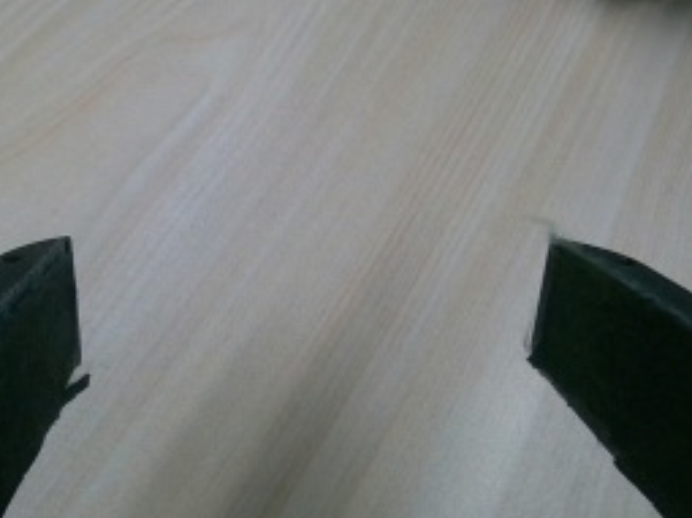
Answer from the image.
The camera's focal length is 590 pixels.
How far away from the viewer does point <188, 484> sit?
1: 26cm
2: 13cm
2: 13cm

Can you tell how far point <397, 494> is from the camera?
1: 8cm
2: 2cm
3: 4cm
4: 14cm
4: 14cm

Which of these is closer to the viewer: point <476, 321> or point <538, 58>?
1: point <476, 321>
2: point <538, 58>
1: point <476, 321>

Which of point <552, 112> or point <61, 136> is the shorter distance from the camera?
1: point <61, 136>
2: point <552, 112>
1: point <61, 136>

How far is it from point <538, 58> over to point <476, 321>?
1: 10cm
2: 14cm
1: 10cm

